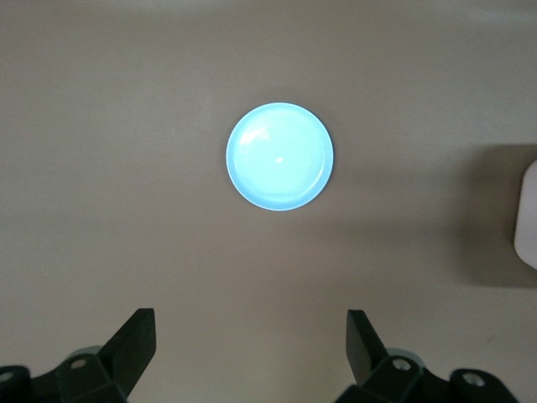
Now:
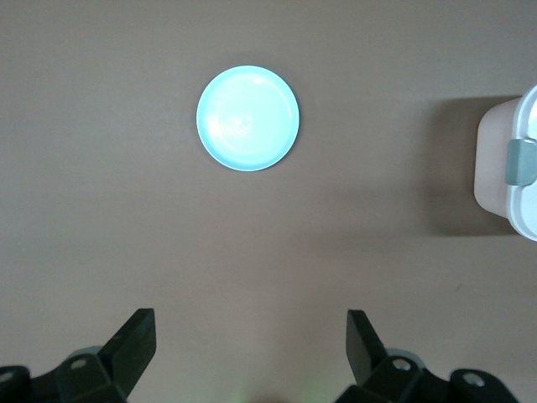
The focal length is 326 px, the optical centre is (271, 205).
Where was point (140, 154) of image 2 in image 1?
[166, 186]
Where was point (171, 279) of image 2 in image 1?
[192, 312]
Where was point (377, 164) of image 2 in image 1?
[411, 208]
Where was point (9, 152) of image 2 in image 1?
[37, 177]
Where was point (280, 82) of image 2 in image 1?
[315, 121]
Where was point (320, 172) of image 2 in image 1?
[351, 214]
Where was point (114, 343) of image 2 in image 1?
on the gripper
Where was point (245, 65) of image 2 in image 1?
[280, 101]
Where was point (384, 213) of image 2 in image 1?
[416, 259]
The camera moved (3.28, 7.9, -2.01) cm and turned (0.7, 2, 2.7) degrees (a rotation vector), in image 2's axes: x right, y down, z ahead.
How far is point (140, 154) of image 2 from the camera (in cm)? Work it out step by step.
Match in image 1: (166, 186)
Lens distortion: small
With the camera's turn undone = (166, 186) rotated by (-0.7, -2, -2.7) degrees = (153, 195)
Disparity in y = 195 - 154 = 41 px
Pixels from centre = 195 - 205 = -10 px
Depth = (focal length · move down - pixels from centre · move ahead) / disparity = (326 · 7.9 - (-10) · (-2.01)) / 41 = (2575.4 - 20.1) / 41 = 2555.3 / 41 = 62.3 cm
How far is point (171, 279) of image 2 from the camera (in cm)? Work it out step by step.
Match in image 1: (192, 312)
Lens distortion: small
With the camera's turn undone = (192, 312) rotated by (-0.7, -2, -2.7) degrees = (185, 321)
Disparity in y = 321 - 279 = 42 px
Pixels from centre = 321 - 205 = 116 px
Depth = (focal length · move down - pixels from centre · move ahead) / disparity = (326 · 7.9 - 116 · (-2.01)) / 42 = (2575.4 - (-233.16)) / 42 = 2808.56 / 42 = 66.9 cm
